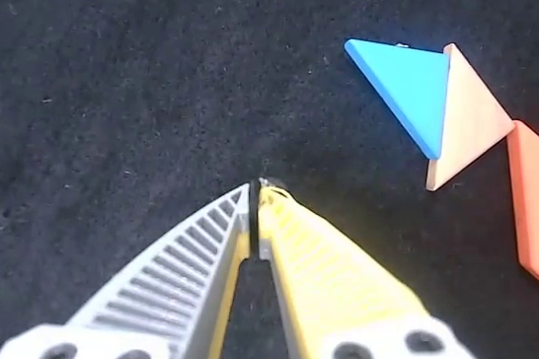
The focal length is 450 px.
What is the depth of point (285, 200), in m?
0.123
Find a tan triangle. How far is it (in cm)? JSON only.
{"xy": [478, 121], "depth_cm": 14.8}
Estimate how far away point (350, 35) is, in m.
0.157
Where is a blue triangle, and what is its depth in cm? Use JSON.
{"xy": [410, 77], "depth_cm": 14.8}
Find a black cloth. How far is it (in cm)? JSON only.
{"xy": [162, 64], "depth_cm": 15.3}
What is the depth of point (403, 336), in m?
0.073
